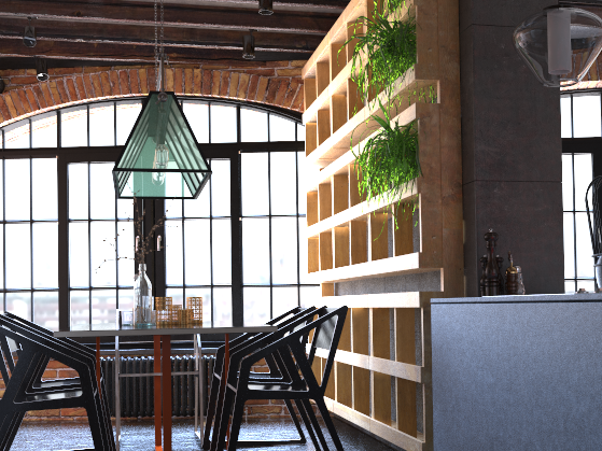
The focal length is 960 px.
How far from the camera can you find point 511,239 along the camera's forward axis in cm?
405

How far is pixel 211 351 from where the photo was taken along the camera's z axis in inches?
276

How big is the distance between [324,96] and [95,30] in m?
1.63

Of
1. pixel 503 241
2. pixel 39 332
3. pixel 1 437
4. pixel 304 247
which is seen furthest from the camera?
pixel 304 247

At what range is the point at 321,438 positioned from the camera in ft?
15.9

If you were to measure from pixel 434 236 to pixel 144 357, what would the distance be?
3.45 meters

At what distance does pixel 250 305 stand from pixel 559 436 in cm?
4194

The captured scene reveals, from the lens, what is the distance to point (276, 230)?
44.8 m

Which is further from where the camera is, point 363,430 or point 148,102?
point 363,430

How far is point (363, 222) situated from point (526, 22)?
2122 mm

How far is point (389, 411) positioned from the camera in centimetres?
498

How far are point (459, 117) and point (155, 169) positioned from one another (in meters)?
1.45

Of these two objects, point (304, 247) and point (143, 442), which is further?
point (304, 247)

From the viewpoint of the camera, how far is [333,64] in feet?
19.9

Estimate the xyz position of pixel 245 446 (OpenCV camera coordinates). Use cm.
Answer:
(-33, 129, 555)

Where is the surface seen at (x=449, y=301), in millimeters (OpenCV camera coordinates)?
(586, 301, 3723)

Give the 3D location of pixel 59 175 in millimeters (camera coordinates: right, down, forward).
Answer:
(-1820, -369, 7463)

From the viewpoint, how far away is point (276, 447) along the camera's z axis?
5.52 m

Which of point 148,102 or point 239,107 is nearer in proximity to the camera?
point 148,102

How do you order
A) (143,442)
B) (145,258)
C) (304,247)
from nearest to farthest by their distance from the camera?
(143,442), (145,258), (304,247)

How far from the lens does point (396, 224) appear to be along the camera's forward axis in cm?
454

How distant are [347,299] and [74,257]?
39130 millimetres

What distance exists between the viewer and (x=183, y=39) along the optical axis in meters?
6.67
